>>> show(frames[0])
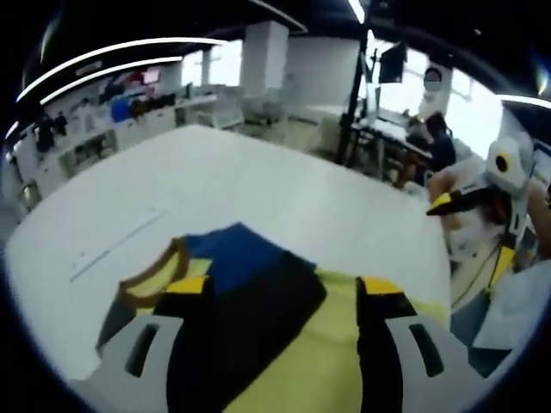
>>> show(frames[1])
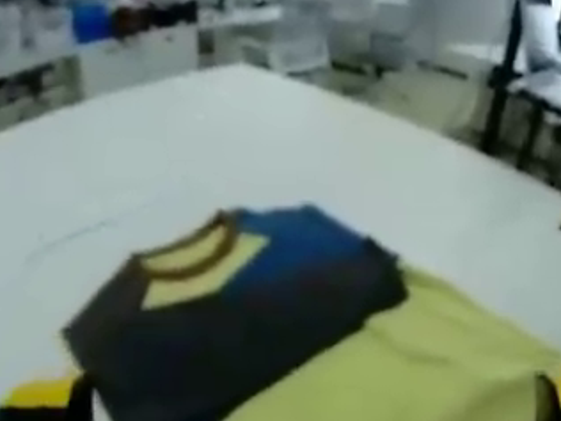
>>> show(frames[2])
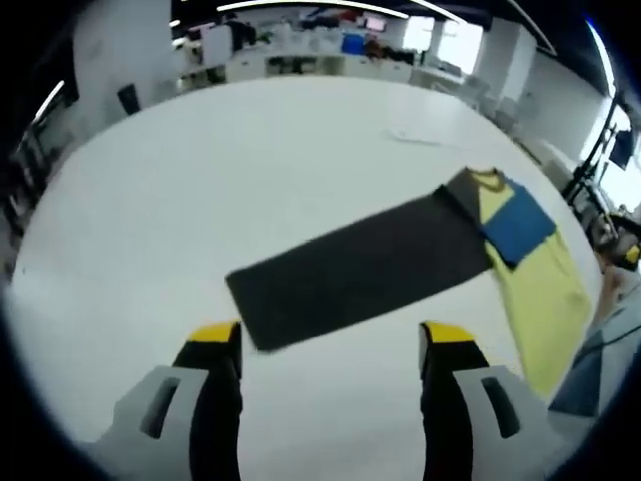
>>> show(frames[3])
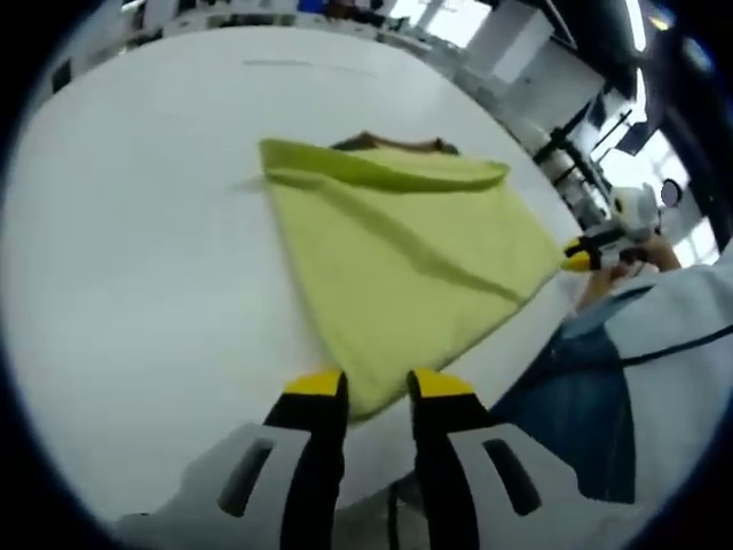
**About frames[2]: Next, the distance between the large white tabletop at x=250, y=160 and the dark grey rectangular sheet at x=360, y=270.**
They're about 9.5 in apart.

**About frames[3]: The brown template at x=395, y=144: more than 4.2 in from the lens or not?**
Yep.

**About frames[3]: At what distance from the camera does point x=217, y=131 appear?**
That's 6.8 in.

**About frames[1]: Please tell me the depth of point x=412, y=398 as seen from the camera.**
That's 10.3 in.

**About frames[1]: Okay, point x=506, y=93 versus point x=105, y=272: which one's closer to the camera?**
Looks like point x=105, y=272.

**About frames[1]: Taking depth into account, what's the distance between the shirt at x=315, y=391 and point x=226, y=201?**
Around 11.5 in, point to point.

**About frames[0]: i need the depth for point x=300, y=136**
Depth: 129.5 in.

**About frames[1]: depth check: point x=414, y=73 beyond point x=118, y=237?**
Yep.

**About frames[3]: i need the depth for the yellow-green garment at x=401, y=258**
Approximately 6.8 in.

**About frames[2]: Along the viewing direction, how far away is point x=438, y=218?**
About 10.5 in.

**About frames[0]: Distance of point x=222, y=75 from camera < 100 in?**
Nope.

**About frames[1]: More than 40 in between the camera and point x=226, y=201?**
Nope.

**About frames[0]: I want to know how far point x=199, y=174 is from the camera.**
Somewhere near 17.4 in.

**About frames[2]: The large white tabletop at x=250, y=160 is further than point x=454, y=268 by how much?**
By about 3.6 in.

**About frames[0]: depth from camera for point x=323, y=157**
It's roughly 101.2 in from the lens.

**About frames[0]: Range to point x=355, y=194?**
17.1 in.

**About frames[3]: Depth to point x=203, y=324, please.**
It's roughly 4.2 in from the lens.

